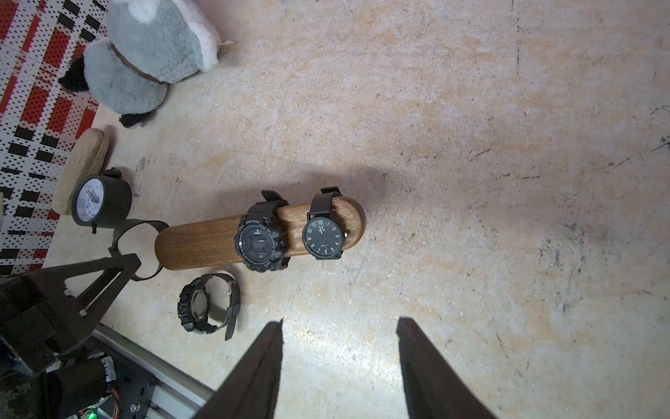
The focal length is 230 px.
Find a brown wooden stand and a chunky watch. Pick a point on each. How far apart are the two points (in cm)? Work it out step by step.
Brown wooden stand: pixel (199, 245), depth ≈ 26.8 cm
Chunky watch: pixel (261, 243), depth ≈ 23.0 cm
Offset across the image ≈ 8.5 cm
Depth offset = 26.8 - 23.0 = 3.8 cm
Total distance = √(offset across the image² + depth offset²) = √(8.5² + 3.8²) = 9.3 cm
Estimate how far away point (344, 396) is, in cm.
27.7
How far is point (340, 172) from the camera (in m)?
0.32
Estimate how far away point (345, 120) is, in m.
0.34
